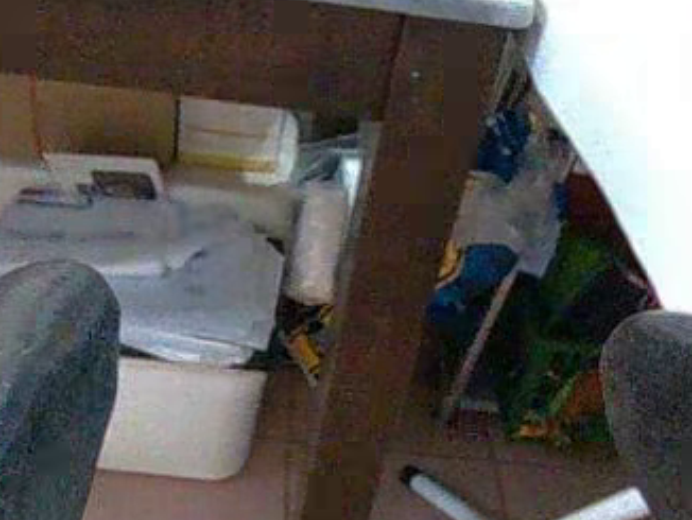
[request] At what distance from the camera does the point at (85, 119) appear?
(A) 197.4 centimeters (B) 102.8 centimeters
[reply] B
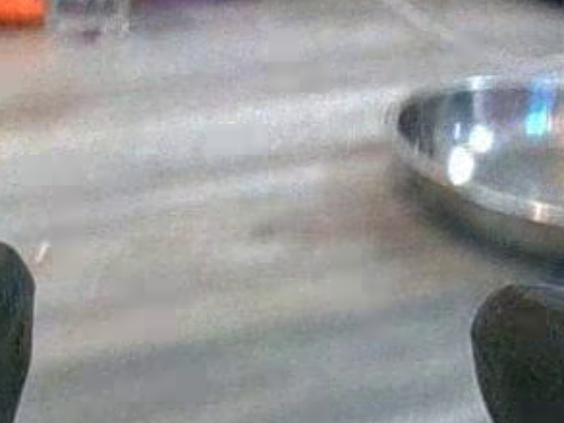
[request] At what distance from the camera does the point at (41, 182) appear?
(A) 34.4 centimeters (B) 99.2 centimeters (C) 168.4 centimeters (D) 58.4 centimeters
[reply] A
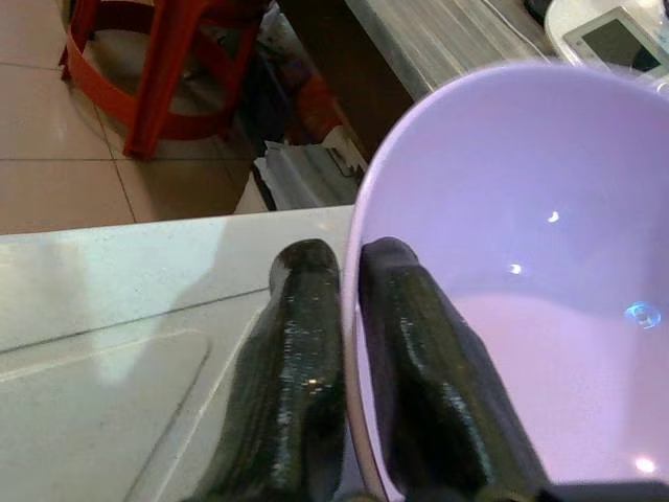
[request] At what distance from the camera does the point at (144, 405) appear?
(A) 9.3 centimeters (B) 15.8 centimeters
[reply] A
